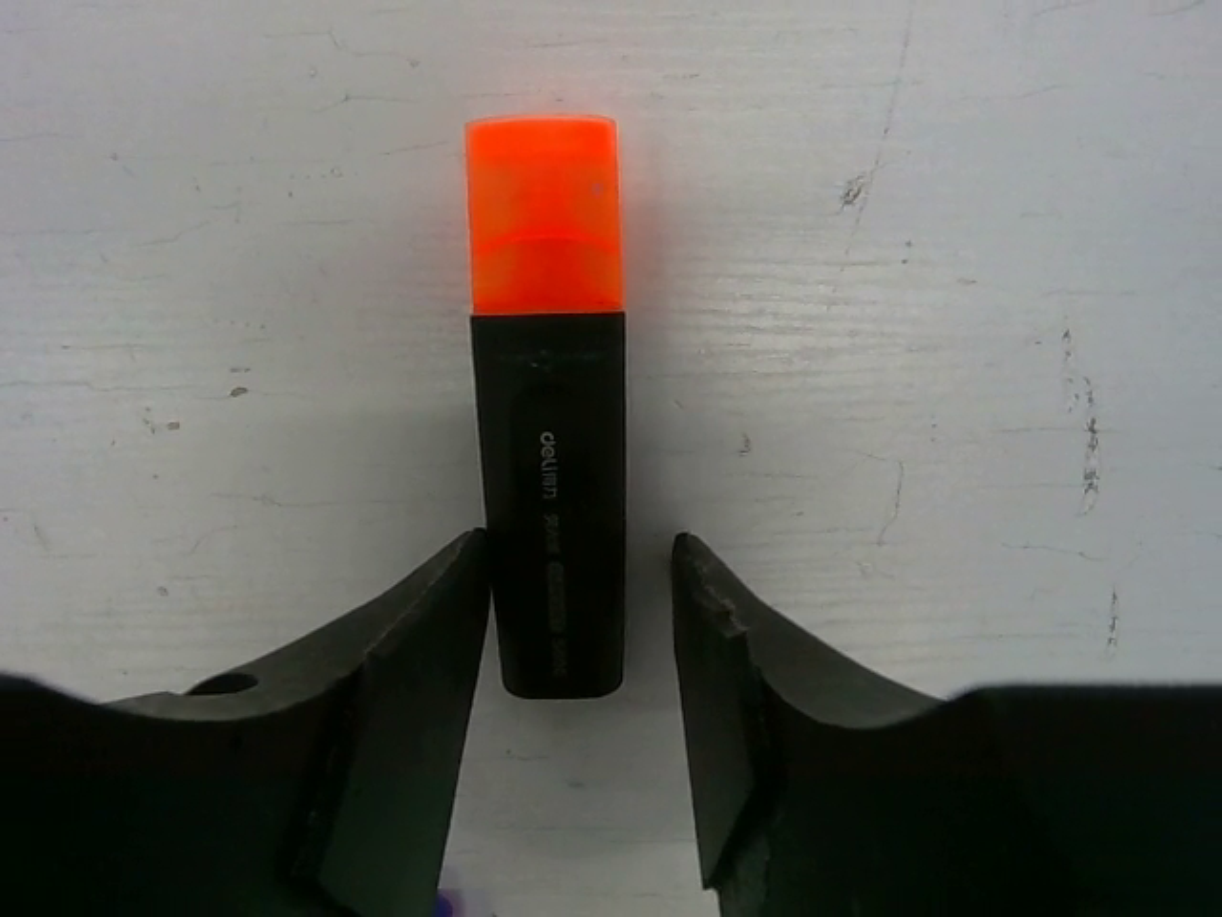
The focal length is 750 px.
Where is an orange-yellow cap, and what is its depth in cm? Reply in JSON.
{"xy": [541, 172], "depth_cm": 11.5}
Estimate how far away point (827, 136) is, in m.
0.135
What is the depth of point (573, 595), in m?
0.133
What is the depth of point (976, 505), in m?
0.147
